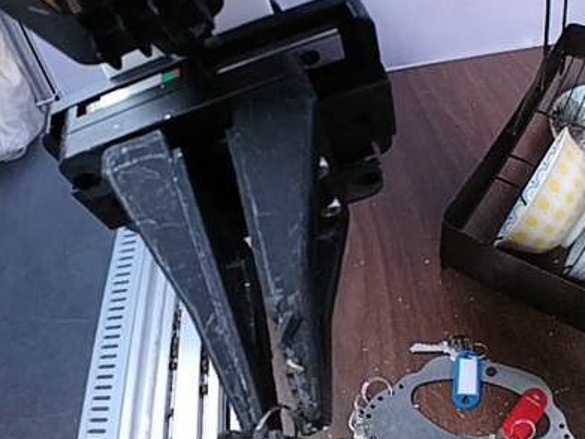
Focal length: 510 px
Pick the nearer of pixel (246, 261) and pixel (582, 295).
Pixel (246, 261).

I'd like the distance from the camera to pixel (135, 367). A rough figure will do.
436 mm.

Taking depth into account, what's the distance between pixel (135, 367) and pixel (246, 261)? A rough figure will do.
364 mm.

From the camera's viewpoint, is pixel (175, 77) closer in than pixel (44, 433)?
Yes.

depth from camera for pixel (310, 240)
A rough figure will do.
113 mm.

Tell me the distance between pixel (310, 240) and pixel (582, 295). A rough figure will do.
307 mm.

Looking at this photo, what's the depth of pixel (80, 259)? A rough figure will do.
540 mm.

